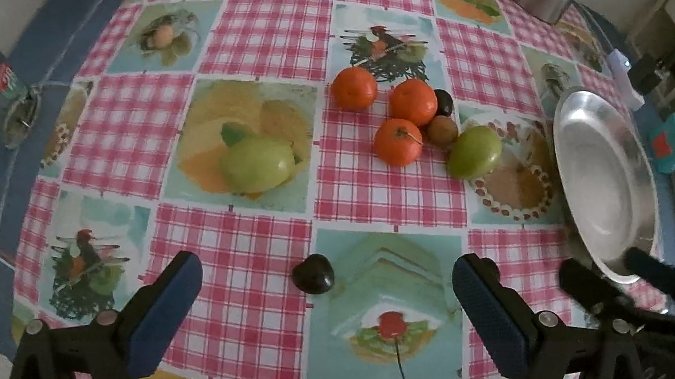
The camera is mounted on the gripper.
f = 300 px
**Question:** If this photo were rotated 90 degrees counterclockwise, would the green fruit located at x=474, y=152 be above or below the dark plum?
**Answer:** Above

**Question:** Discarding the one that sits higher in the picture, which of the green fruit located at x=474, y=152 or the dark plum is kept?
**Answer:** The dark plum

**Question:** If this photo were rotated 90 degrees counterclockwise, would the green fruit located at x=474, y=152 end up above or below the dark plum?
**Answer:** Above

